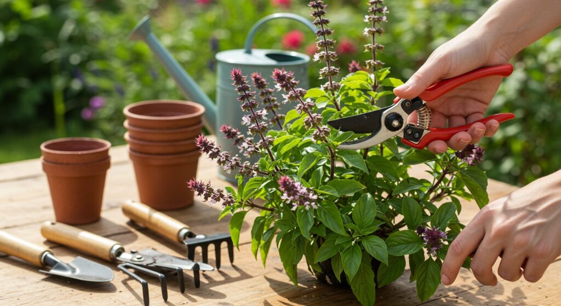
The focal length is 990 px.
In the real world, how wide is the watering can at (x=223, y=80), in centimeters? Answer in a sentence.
The physical width of the watering can at (x=223, y=80) comes out to 29.5cm.

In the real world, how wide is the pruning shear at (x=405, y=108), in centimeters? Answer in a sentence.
The physical width of the pruning shear at (x=405, y=108) comes out to 6.0cm.

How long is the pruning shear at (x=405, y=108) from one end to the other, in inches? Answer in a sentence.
Based on the photo, the length of the pruning shear at (x=405, y=108) is estimated at 9.0in.

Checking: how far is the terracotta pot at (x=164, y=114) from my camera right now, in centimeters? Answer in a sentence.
The distance between the lens and the terracotta pot at (x=164, y=114) is 159.1cm.

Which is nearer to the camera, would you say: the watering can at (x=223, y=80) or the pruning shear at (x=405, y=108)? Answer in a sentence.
In the comparison between the watering can at (x=223, y=80) and the pruning shear at (x=405, y=108), the closer to the camera is the pruning shear.

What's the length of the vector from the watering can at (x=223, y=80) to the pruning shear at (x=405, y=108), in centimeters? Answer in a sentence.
A straight line from the watering can at (x=223, y=80) to the pruning shear at (x=405, y=108) would be 47.4cm long.

